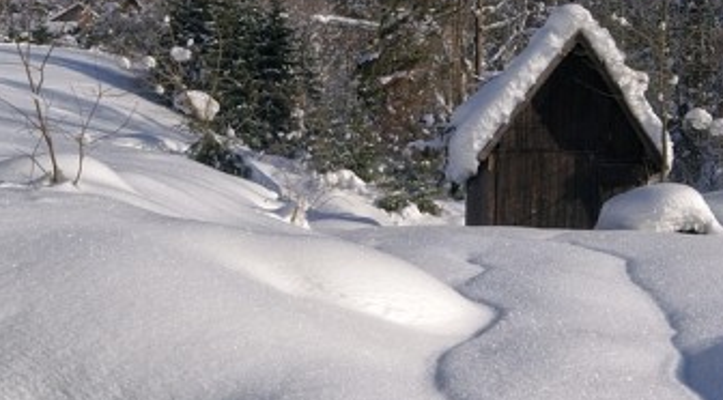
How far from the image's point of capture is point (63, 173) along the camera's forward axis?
4.68 m

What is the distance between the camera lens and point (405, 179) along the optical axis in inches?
909

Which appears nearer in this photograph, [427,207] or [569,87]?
[569,87]

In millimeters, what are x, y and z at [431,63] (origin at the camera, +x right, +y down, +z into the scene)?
(2167, -4028, 21946)

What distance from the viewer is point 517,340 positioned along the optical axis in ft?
9.83

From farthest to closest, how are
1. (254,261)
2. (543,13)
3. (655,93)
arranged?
(543,13) > (655,93) > (254,261)

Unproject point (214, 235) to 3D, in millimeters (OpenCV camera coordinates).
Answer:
(-674, 177, 3580)

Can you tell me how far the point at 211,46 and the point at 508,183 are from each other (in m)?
16.9

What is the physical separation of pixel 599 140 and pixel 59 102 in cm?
1728

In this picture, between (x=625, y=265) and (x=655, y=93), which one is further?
(x=655, y=93)

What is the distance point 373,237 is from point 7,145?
17.8ft

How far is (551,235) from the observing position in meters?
6.37

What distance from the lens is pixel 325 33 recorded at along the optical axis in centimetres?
3514

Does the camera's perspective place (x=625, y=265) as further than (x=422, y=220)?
No

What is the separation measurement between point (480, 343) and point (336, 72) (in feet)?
105

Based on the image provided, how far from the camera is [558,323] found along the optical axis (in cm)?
323

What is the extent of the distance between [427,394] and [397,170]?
21618 millimetres

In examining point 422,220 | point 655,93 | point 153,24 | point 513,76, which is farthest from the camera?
point 153,24

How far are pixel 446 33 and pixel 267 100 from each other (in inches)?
340

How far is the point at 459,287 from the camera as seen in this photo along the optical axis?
3937 millimetres

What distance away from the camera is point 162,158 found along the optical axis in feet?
32.2

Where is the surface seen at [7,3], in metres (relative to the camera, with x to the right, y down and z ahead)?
(-2.29, -1.28, 5.39)

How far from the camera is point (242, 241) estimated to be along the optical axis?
3631 mm
